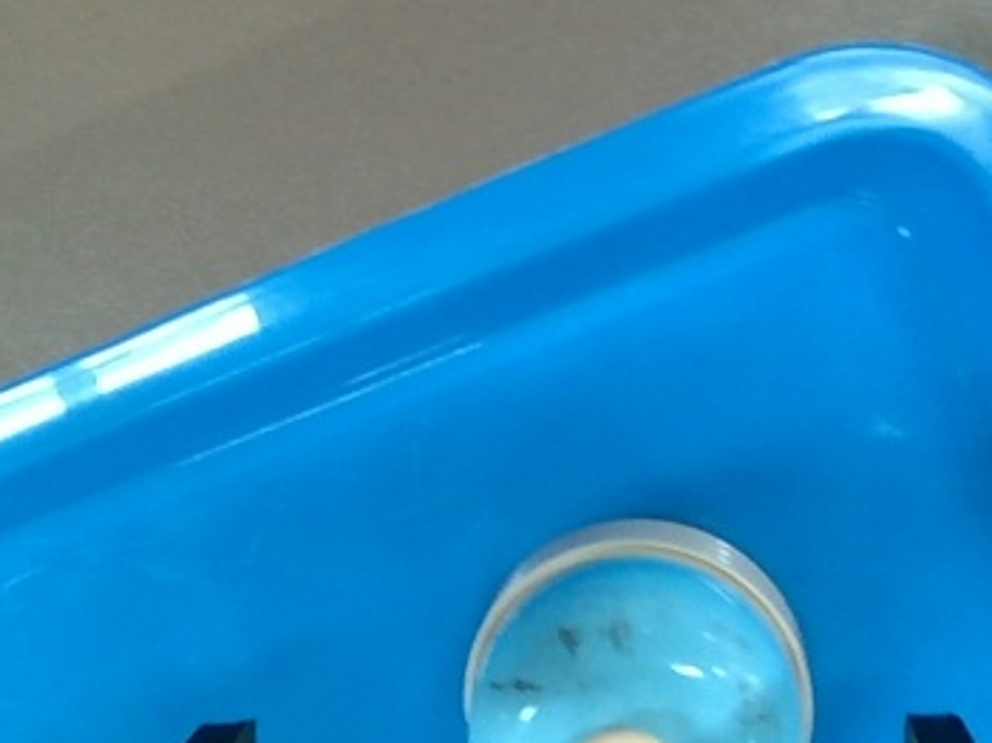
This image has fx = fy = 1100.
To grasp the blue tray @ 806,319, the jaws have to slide right.
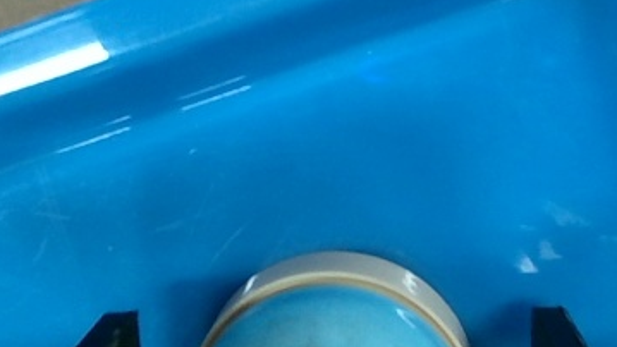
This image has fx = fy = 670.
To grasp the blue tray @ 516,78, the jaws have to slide right.
